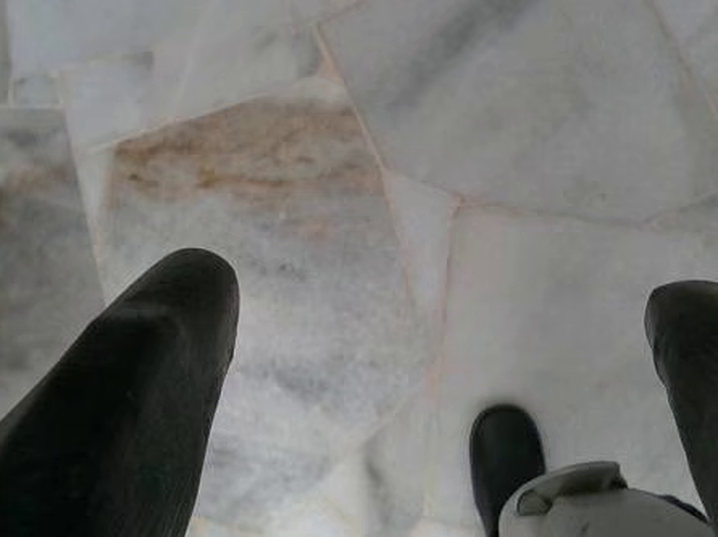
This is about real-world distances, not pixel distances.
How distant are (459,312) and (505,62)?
25.3 centimetres

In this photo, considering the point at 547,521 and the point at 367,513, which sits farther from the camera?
the point at 367,513

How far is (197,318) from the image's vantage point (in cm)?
8.4

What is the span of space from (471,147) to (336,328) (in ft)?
0.73

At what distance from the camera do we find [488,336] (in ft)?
2.08

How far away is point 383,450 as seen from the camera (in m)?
0.65

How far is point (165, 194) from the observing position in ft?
2.26

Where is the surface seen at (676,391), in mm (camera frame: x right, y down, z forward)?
(46, 18, 92)

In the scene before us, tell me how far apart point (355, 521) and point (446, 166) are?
0.36 metres

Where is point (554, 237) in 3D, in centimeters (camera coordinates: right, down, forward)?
(19.0, -3.0, 63.0)

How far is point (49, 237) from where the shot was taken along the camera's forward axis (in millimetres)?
706

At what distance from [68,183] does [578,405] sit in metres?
0.56

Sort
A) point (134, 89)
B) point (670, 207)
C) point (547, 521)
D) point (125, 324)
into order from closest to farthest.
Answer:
point (125, 324), point (547, 521), point (670, 207), point (134, 89)

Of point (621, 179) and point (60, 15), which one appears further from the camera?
point (60, 15)

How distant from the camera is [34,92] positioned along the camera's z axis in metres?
0.71

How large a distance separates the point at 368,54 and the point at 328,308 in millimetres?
261

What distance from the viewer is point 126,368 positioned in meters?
0.07

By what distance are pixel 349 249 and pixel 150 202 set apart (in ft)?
0.70

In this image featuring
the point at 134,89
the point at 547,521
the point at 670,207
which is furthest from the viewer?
the point at 134,89

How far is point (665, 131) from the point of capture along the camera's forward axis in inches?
24.48

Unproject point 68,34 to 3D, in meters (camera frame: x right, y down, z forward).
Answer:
(-0.308, -0.249, 0.712)

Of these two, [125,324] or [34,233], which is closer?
[125,324]

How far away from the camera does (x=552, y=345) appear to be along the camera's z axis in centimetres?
62.5
